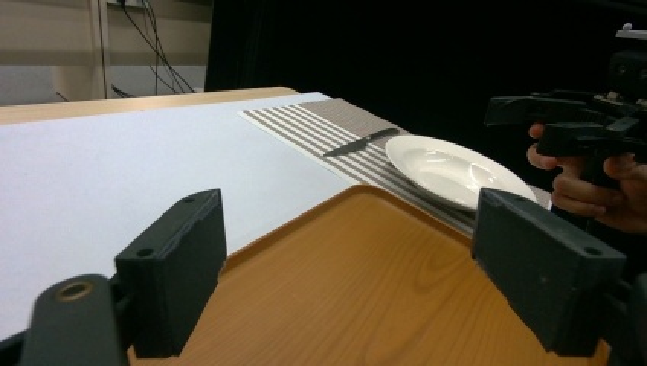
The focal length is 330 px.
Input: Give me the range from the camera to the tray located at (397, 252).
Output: 32.4 cm
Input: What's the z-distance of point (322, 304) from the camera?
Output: 24.8 cm
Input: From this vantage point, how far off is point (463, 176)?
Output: 49.3 cm
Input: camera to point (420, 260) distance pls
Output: 32.2 cm
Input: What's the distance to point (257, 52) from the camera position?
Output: 118.3 cm
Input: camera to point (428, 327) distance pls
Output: 25.4 cm
